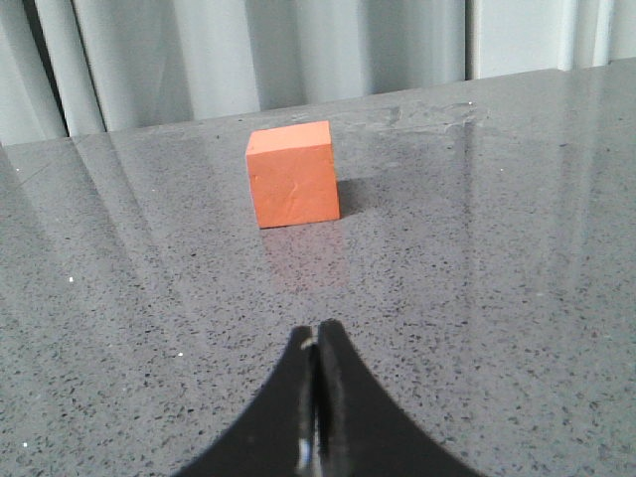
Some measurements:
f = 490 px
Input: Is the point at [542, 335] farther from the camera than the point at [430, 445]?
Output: Yes
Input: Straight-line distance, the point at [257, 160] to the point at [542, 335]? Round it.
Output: Roughly 8 in
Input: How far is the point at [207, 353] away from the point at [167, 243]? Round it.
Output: Roughly 6 in
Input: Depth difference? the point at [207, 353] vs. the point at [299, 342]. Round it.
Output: Roughly 6 in
